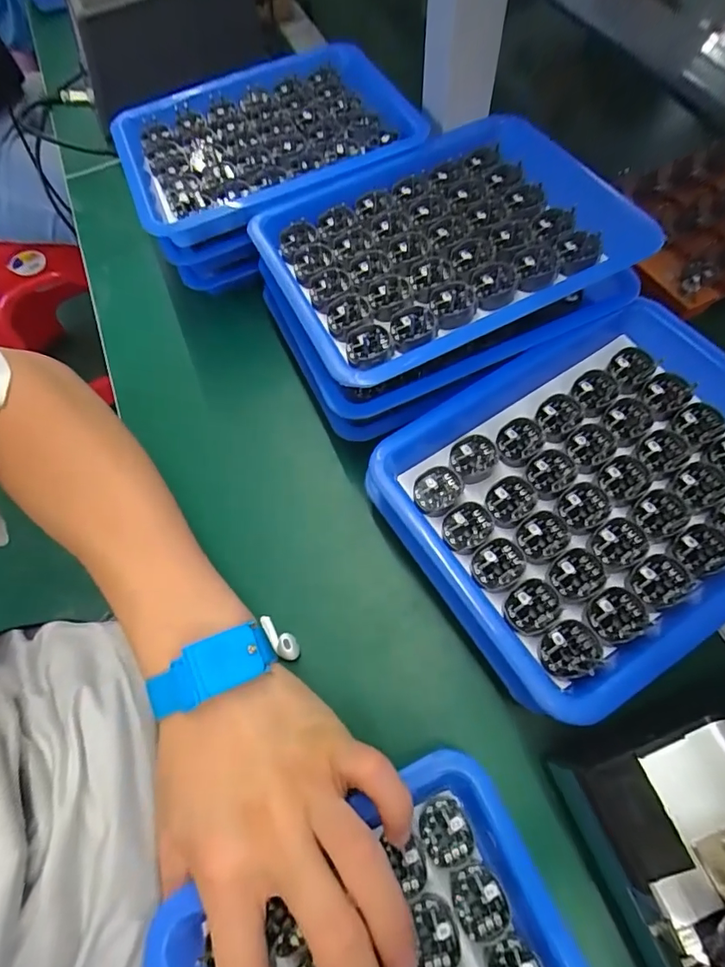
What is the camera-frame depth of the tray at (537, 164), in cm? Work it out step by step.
Edge pixels: (296, 314), (596, 174)
Real size across the view ≈ 21.5 cm
Apparent size = √((596 - 296)² + (314 - 174)²) = 331 px
Focal length ≈ 480 px
Distance from the camera = focal length · real size / apparent size = 480 · 21.5 / 331 = 31.2 cm
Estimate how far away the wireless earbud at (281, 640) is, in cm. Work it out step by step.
Edge pixels: (264, 615), (295, 661)
Real size across the view ≈ 3.3 cm
Apparent size = √((295 - 264)² + (661 - 615)²) = 55 px
Distance from the camera = focal length · real size / apparent size = 480 · 3.3 / 55 = 28.8 cm
